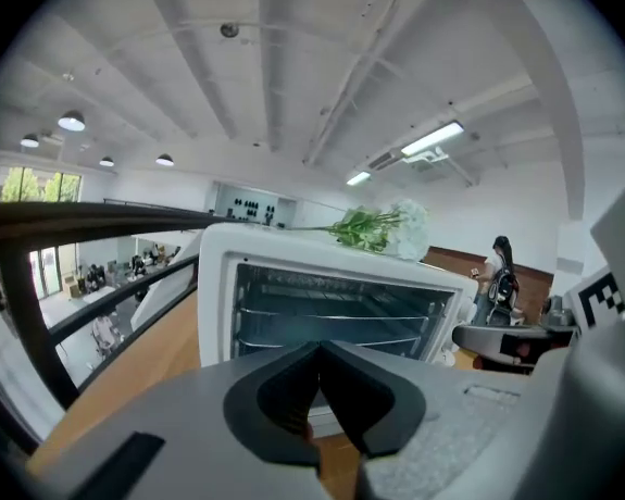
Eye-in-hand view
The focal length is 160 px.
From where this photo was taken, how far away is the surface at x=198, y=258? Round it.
0.8 meters.
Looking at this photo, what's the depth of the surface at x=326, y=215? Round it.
5.8 meters.
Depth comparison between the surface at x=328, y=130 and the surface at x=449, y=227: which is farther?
The surface at x=328, y=130.
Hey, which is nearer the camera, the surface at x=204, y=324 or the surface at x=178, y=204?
The surface at x=204, y=324.
